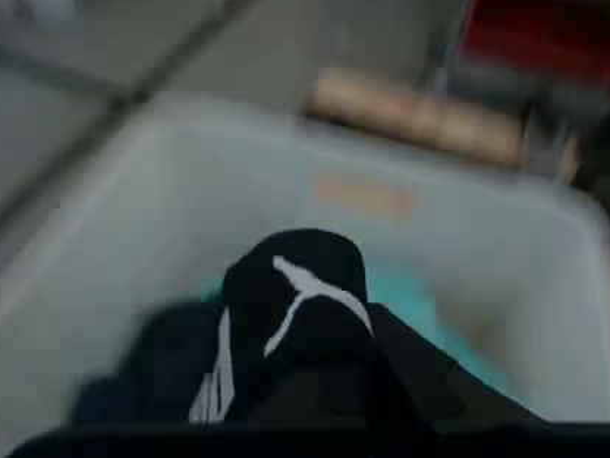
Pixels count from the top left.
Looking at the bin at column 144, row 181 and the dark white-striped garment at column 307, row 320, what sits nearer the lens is the dark white-striped garment.
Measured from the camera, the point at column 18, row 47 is 219.7 cm away.
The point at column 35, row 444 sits 3.5 cm from the camera.
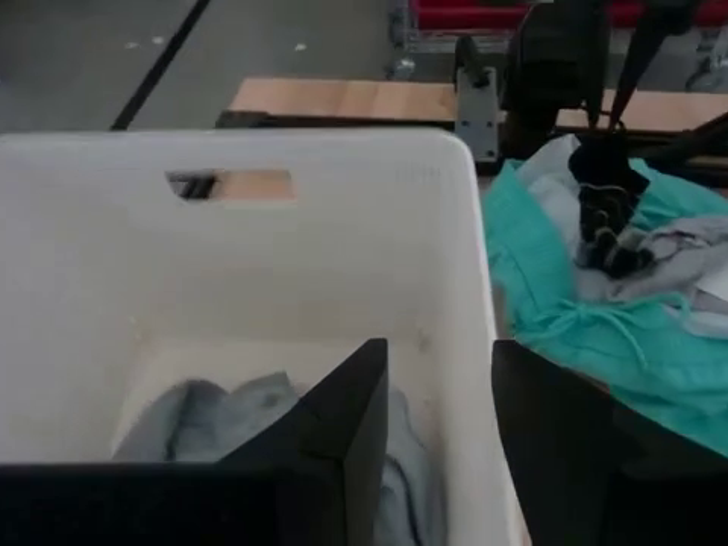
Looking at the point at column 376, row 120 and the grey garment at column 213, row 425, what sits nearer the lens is the grey garment at column 213, row 425.
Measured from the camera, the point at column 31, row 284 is 34.1 cm away.
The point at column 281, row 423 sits 6.9 cm from the camera.
